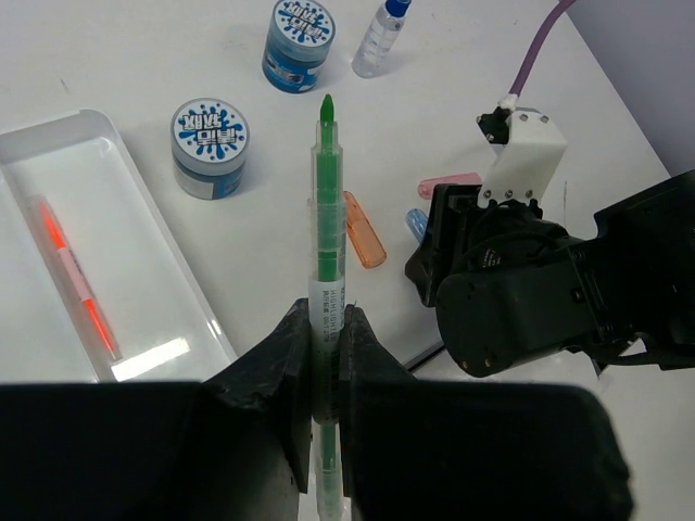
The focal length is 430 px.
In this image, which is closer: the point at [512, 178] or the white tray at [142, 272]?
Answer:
point at [512, 178]
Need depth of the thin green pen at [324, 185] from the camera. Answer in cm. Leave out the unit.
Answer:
10.2
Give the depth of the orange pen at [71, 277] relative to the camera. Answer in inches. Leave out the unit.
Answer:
13.4
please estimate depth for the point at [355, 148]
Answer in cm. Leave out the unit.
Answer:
47.4
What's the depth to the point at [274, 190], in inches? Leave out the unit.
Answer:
16.9
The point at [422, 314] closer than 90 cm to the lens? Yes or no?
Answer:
yes
